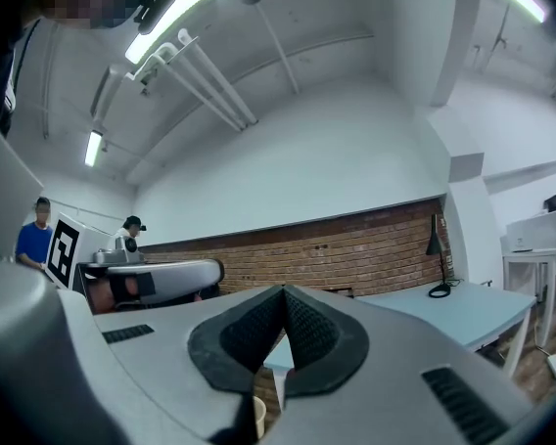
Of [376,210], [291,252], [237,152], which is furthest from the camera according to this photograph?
[237,152]

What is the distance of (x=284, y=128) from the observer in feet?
4.758

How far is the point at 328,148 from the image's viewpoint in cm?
120.5

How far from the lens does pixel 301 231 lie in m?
1.331

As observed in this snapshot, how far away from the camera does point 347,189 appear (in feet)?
3.562

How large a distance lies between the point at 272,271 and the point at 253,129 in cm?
168.1

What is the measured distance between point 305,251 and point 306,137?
111.0 cm

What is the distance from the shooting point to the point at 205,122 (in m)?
1.894

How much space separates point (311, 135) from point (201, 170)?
158.6 centimetres

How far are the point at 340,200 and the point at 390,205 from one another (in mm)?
395

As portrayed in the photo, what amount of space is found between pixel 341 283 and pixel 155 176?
4013 millimetres

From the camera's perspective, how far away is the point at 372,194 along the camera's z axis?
0.999 m

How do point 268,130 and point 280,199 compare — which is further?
point 268,130

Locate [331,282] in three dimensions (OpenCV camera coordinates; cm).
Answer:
(43.7, 50.2, 114.6)

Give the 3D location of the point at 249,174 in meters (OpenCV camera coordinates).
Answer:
(-0.315, -0.516, 1.530)

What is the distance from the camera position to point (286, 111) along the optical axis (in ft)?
4.875

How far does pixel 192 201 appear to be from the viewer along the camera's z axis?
1.878 meters

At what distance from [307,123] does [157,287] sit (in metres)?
1.698

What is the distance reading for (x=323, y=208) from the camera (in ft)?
3.765

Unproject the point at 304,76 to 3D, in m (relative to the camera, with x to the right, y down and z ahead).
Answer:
(0.311, -1.780, 1.306)

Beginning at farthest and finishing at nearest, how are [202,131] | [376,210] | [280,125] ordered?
[202,131]
[280,125]
[376,210]

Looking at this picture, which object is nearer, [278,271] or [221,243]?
[278,271]

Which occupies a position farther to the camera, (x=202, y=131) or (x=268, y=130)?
(x=202, y=131)
